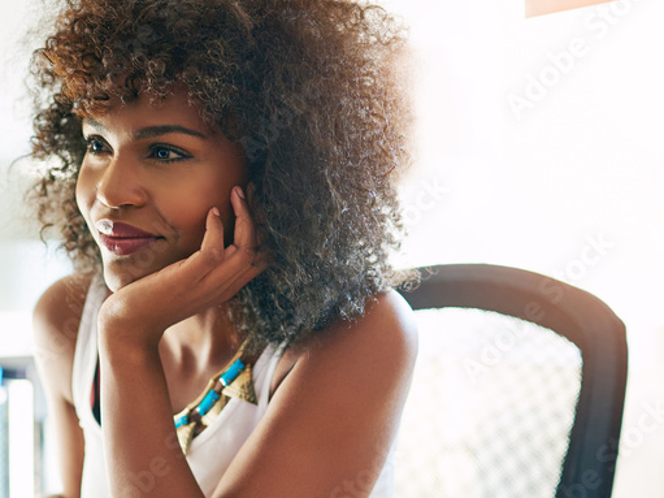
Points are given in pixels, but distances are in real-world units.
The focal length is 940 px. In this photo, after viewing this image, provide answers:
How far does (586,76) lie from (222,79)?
2074mm

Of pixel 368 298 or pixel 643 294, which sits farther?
pixel 643 294

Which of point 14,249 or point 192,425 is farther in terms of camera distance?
point 14,249

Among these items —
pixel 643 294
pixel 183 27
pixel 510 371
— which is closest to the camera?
pixel 183 27

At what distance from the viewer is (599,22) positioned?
283 centimetres

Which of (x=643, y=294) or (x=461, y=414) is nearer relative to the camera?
(x=461, y=414)

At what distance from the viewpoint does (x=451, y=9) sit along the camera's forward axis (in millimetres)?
2991

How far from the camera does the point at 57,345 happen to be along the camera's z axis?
120cm

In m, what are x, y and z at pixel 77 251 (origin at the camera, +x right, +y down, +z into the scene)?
(-0.36, 0.00, 1.31)

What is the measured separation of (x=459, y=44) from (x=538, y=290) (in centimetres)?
206

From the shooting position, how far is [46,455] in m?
2.16

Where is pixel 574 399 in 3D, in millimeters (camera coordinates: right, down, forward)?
(268, 169, 1077)

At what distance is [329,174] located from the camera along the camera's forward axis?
3.38 feet

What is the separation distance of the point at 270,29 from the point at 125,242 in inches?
11.2

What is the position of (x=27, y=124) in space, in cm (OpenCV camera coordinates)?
(-79, -33, 240)

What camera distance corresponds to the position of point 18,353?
6.97ft

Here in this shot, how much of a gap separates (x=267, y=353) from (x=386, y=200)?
24 cm

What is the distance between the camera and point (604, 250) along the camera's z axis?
2815 mm

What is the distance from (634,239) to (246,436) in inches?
79.2

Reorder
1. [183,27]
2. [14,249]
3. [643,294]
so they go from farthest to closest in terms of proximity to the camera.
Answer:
1. [643,294]
2. [14,249]
3. [183,27]

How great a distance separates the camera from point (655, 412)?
2.32 meters

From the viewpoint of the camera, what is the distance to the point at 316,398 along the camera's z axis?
0.92 metres

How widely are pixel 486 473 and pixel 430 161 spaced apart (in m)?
1.88
